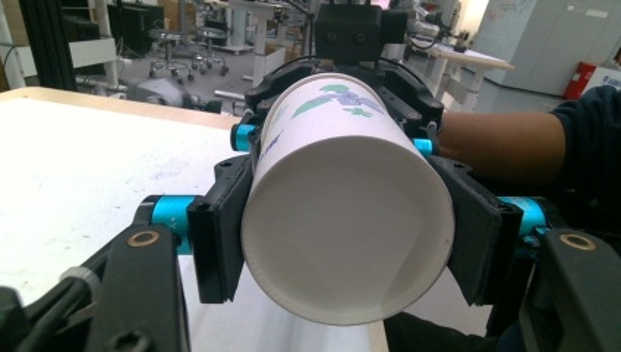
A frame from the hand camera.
<question>how far apart the point at (255, 112) and the cup near (344, 220)
Answer in a sentence.</question>
<answer>From the point at (255, 112) to the cup near (344, 220) it is 0.133 m.</answer>
<question>Of the cup near (344, 220) and the point at (233, 119), which lies nearer to the camera? Answer in a sentence.</question>
<answer>Looking at the cup near (344, 220) and the point at (233, 119), what sits nearer the lens is the cup near (344, 220).</answer>
<question>Find the depth of the point at (276, 173). Tell me briefly.</question>
<answer>The point at (276, 173) sits 0.075 m from the camera.</answer>
<question>Depth of the point at (255, 112) from the viewer? Answer in a sentence.</question>
<answer>The distance from the camera to the point at (255, 112) is 0.195 m.</answer>
